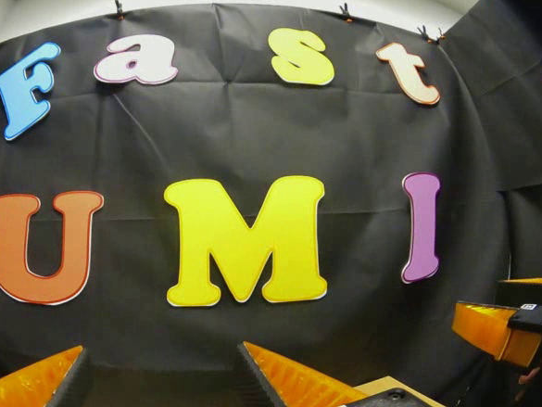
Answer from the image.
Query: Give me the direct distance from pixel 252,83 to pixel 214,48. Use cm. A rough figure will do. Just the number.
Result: 18
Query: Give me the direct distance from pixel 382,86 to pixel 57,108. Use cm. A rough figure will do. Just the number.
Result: 90
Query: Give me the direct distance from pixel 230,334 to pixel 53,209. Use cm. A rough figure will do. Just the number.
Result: 49
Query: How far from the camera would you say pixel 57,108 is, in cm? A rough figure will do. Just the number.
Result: 57
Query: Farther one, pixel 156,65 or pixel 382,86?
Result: pixel 382,86
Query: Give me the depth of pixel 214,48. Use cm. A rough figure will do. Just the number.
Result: 73
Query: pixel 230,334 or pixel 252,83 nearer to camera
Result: pixel 230,334
